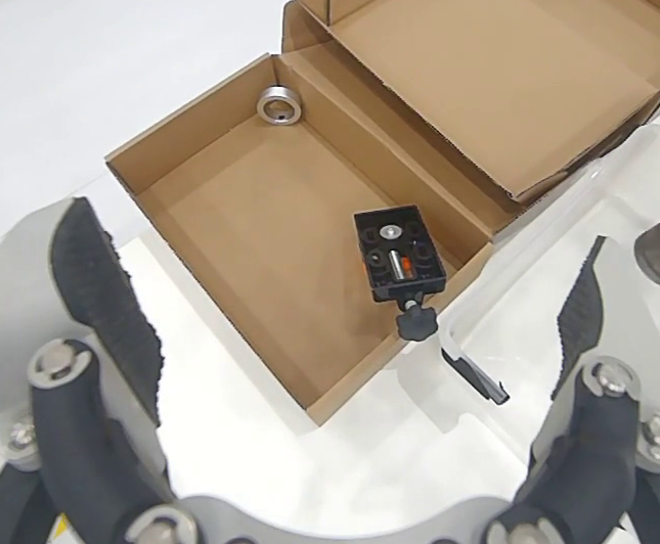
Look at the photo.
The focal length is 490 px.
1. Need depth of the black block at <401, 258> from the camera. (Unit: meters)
~0.414 m
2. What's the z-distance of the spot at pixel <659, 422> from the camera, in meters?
~0.084 m
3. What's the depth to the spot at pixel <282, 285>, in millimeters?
~476 mm
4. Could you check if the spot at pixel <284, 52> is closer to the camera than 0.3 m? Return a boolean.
false
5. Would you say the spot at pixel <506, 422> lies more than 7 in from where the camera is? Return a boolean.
true
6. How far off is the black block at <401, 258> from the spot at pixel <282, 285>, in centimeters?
~12.5 cm
